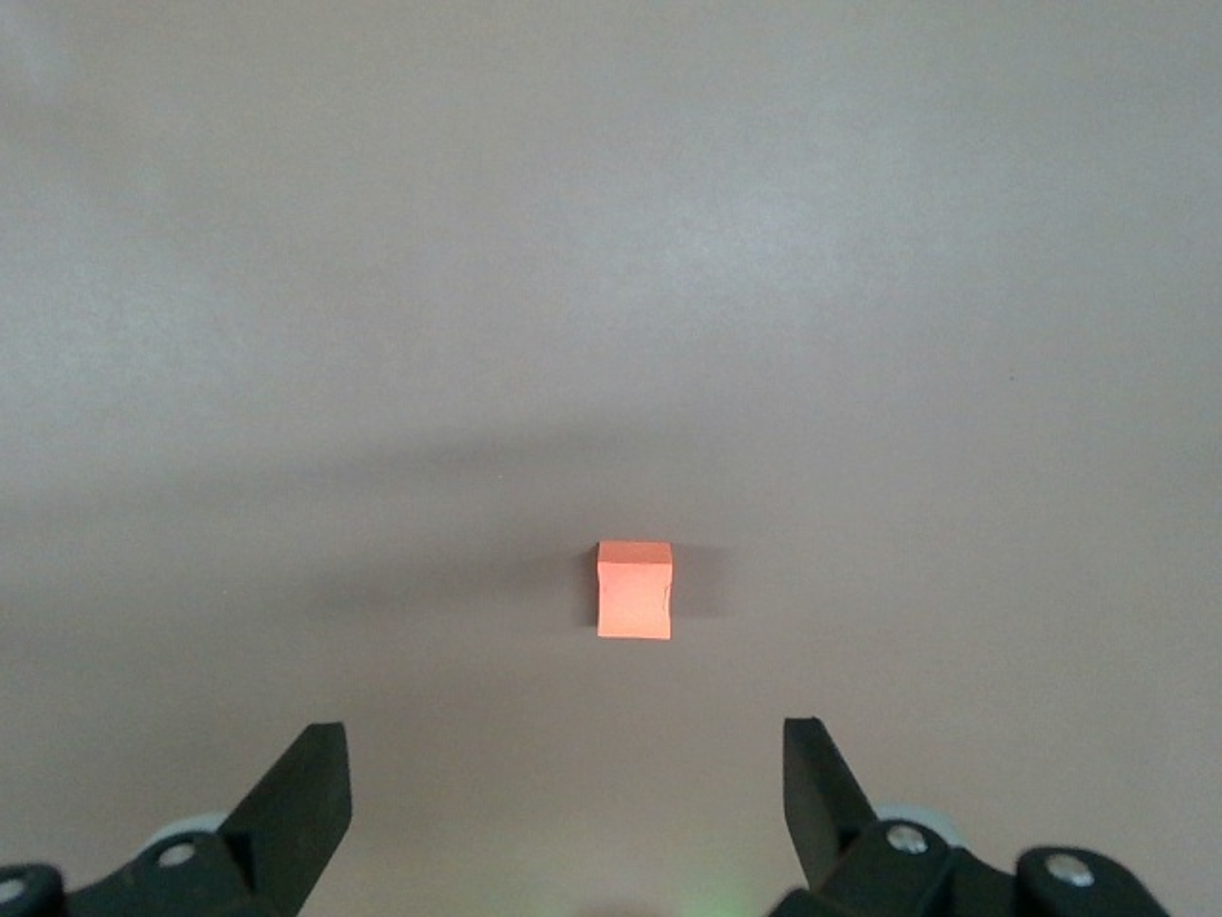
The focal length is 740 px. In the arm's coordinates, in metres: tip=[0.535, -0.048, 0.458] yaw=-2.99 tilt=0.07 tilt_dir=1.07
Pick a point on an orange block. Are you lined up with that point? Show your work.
Orange block: pixel (634, 568)
Going straight down, the gripper lands at: (620, 437)
Offset right in the picture ≈ 0.012 m
Offset up in the picture ≈ -0.096 m
Picture right, in the arm's axes = (cos(yaw), sin(yaw)) = (cos(-2.99), sin(-2.99)) = (-0.989, -0.151)
Picture up, in the arm's axes = (-sin(yaw), cos(yaw)) = (0.151, -0.989)
Move = offset right * picture right + offset up * picture up = 0.012 * (-0.989, -0.151) + (-0.096) * (0.151, -0.989) = (-0.026, 0.093) m
New position = tip + move = (0.535, -0.048) + (-0.026, 0.093) = (0.509, 0.045) m
Distance to move = sqrt((-0.026)^2 + 0.093^2) = 0.097 m
Lined up (within 0.02 m)? 0.097 >= 0.02, so no
